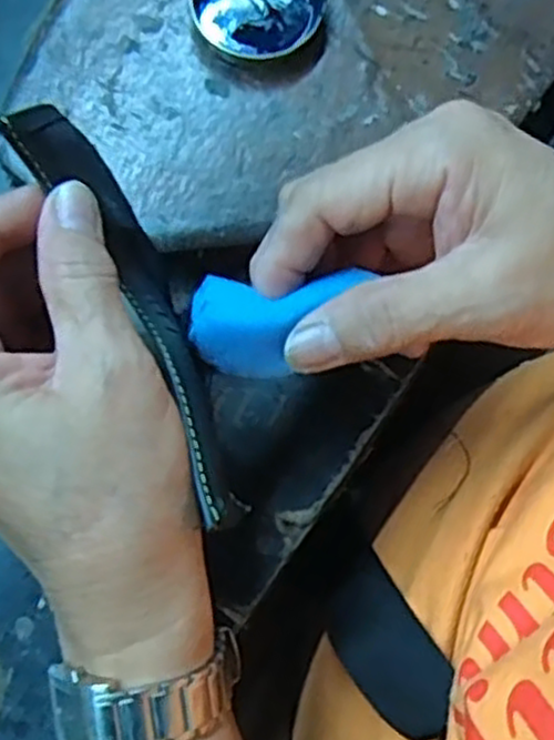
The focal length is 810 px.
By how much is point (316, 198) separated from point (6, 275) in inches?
3.68

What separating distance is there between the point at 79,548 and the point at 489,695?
11.5 cm

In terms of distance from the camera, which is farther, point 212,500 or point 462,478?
point 462,478

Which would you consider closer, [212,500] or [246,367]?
[212,500]

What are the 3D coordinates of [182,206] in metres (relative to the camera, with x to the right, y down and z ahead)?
(-0.035, -0.060, 0.301)

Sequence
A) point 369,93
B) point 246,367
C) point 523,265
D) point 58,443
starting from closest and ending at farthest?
point 58,443 < point 523,265 < point 246,367 < point 369,93

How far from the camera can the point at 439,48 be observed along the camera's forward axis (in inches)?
12.70

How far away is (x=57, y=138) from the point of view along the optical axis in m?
0.23

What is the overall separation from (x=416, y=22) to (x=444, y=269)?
144 mm

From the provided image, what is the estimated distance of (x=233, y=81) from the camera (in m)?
0.32

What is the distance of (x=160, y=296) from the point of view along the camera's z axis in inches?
9.88

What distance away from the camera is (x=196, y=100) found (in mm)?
312

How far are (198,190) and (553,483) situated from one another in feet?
0.53

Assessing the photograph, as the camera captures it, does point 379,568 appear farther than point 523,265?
Yes

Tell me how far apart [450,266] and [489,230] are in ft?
0.05

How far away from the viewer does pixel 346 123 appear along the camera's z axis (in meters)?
0.31

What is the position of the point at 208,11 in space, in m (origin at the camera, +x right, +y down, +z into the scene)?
(-0.027, -0.139, 0.319)

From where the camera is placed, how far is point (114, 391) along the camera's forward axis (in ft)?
0.68

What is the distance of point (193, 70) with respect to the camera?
315 millimetres

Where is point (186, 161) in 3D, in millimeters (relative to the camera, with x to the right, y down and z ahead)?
(-34, -78, 306)

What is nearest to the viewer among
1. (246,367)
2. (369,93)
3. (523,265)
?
(523,265)

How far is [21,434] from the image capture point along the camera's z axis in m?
0.20

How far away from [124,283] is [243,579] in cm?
11.4
